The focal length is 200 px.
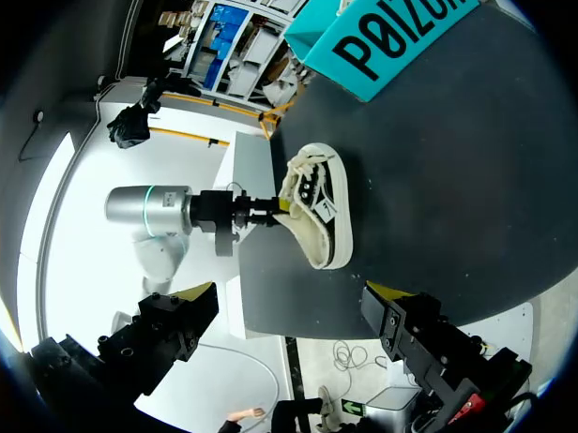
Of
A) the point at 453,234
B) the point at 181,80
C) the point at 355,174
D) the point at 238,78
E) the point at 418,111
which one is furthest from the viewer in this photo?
the point at 238,78

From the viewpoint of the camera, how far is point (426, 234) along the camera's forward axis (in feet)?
0.692

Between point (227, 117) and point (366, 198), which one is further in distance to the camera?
point (227, 117)

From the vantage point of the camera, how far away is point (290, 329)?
0.448 meters

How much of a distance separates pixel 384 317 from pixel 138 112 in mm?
1817

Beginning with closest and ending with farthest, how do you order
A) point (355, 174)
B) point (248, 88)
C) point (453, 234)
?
point (453, 234)
point (355, 174)
point (248, 88)

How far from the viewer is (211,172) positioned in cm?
186.7

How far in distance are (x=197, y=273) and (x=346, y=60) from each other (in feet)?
5.454

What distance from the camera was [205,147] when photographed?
1.926 m

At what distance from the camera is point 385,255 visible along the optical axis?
10.43 inches

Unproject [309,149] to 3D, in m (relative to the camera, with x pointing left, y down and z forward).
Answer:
(-0.037, -0.125, 0.353)

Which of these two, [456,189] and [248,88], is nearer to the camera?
[456,189]

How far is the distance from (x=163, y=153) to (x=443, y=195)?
2197mm

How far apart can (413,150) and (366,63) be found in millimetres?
168

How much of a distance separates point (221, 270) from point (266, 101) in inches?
88.17

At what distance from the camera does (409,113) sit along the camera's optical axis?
239mm

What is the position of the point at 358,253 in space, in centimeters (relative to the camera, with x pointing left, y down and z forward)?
(-11.5, 6.1, 30.9)

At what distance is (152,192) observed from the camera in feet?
0.947

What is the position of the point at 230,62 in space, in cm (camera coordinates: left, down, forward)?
(66.6, -172.9, 164.8)

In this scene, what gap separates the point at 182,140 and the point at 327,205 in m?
2.123

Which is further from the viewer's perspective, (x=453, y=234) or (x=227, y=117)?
(x=227, y=117)

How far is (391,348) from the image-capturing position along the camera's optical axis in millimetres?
62

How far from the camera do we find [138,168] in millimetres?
1505
